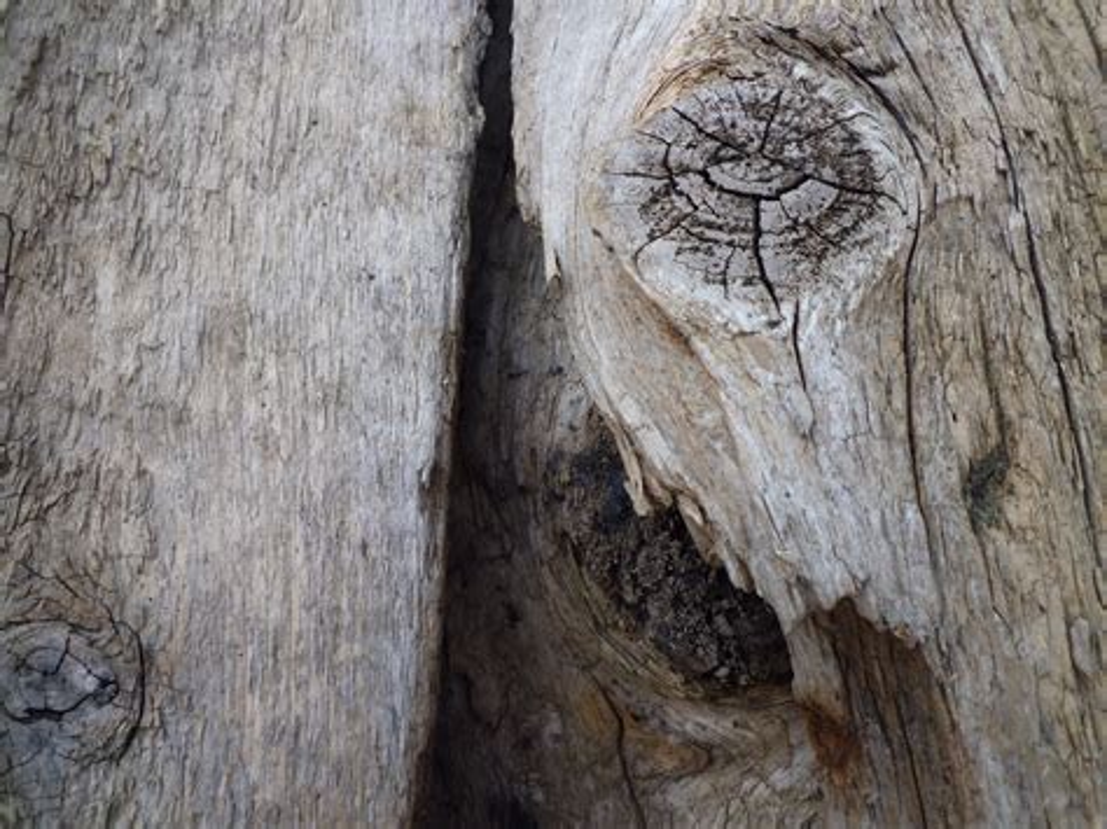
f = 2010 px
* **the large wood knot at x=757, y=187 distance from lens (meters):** 0.38
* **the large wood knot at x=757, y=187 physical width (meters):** 0.06
